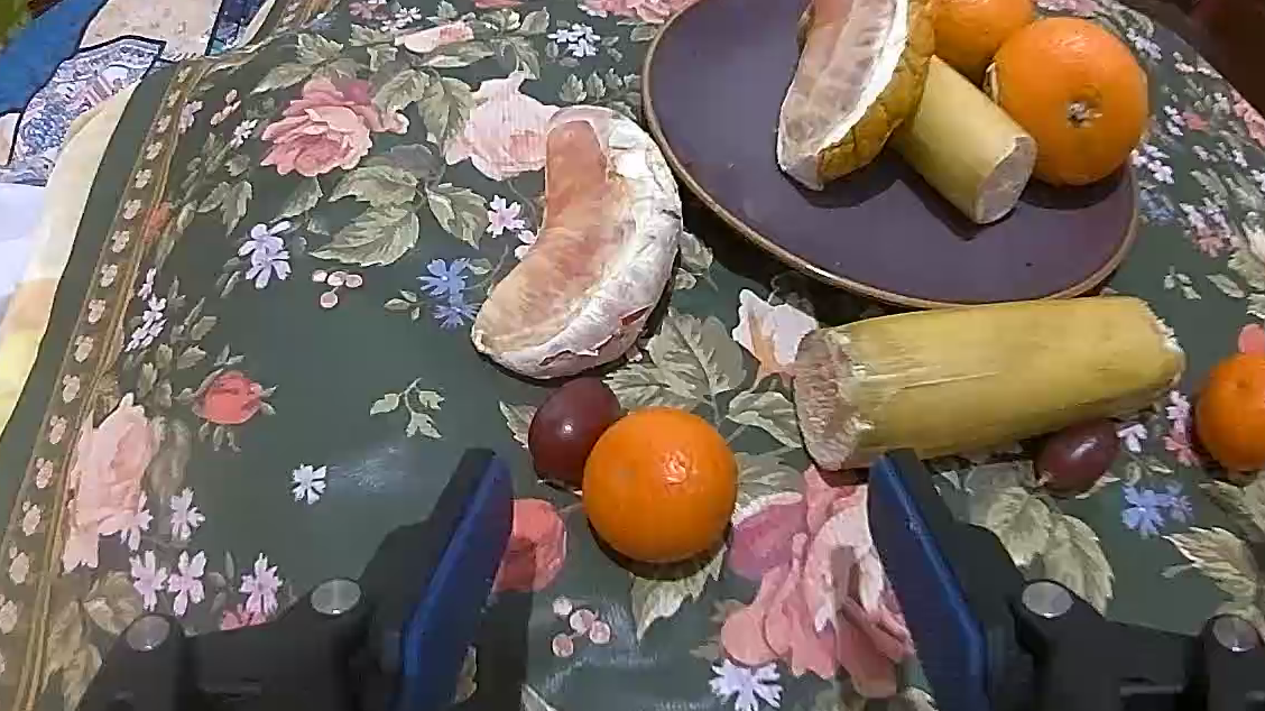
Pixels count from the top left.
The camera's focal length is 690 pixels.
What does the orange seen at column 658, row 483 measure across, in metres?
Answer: Probably around 0.032 m.
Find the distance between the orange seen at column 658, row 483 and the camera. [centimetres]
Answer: 13.3 cm, roughly.
